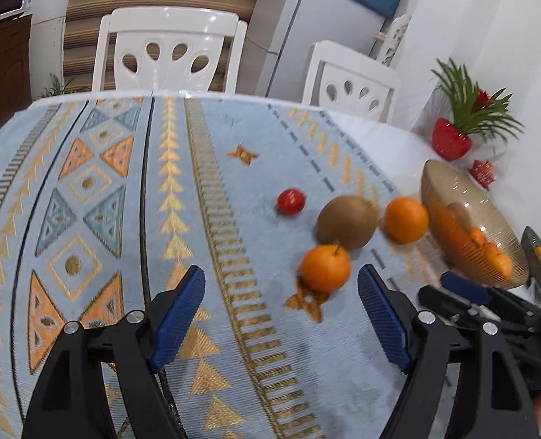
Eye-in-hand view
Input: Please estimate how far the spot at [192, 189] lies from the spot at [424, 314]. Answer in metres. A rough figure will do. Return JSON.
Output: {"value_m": 0.23}
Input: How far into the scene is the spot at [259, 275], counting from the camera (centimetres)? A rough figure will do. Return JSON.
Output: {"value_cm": 20}
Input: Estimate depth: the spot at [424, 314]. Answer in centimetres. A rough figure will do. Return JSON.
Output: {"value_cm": 7}
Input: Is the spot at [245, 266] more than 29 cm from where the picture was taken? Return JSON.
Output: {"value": false}
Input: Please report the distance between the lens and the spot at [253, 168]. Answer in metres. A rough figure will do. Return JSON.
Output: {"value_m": 0.30}
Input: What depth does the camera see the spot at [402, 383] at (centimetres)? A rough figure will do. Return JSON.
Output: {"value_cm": 16}
